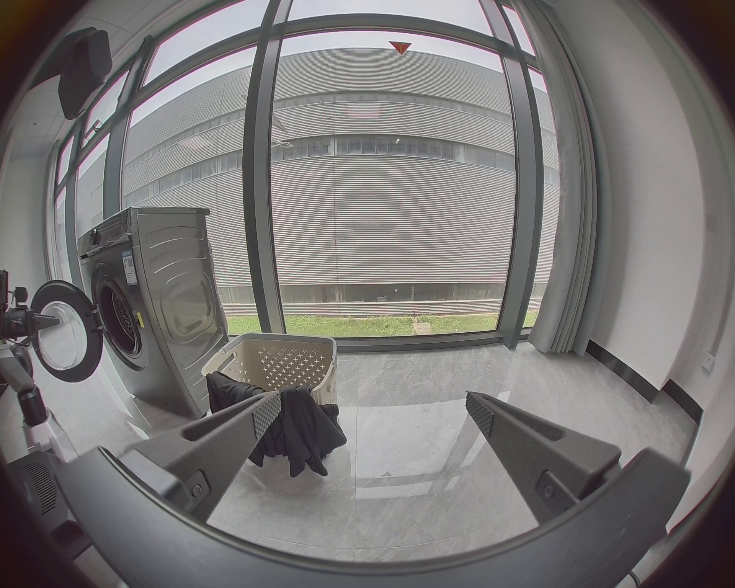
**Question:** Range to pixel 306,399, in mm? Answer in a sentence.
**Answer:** From where the picture was taken, pixel 306,399 is about 397 millimetres away.

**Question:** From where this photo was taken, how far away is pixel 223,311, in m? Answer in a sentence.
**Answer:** The distance from the camera to pixel 223,311 is 0.84 metres.

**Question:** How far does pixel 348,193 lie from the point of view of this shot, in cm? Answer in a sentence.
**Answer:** Seen from the camera, pixel 348,193 lies at a depth of 94 centimetres.

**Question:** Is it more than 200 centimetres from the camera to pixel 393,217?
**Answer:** No

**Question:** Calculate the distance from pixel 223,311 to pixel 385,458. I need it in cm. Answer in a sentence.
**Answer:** The distance separating pixel 223,311 and pixel 385,458 is roughly 93 centimetres.

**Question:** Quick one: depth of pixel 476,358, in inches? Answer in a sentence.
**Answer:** Pixel 476,358 lies at roughly 41 inches from the camera.

